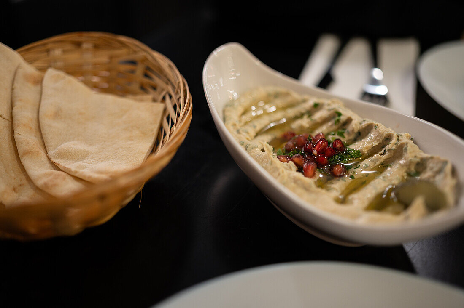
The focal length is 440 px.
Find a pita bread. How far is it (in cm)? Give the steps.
Location: (33, 136)
Endpoints: (18, 66), (56, 196)
Apparent size = sqrt((56 - 18)^2 + (196 - 66)^2) = 135 px
Real size ≈ 9.2 cm
Depth = focal length * real size / apparent size = 440 * 9.2 / 135 = 30.0 cm
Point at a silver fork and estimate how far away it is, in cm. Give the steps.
Location: (375, 83)
Endpoints: (374, 41), (376, 103)
Apparent size = sqrt((376 - 374)^2 + (103 - 41)^2) = 62 px
Real size ≈ 6.3 cm
Depth = focal length * real size / apparent size = 440 * 6.3 / 62 = 44.7 cm
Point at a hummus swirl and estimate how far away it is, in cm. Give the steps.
Location: (362, 173)
Endpoints: (225, 106), (451, 205)
Apparent size = sqrt((451 - 225)^2 + (205 - 106)^2) = 247 px
Real size ≈ 16.0 cm
Depth = focal length * real size / apparent size = 440 * 16.0 / 247 = 28.5 cm
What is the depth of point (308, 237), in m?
0.278
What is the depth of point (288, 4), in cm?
56.8
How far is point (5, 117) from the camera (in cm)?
30.5
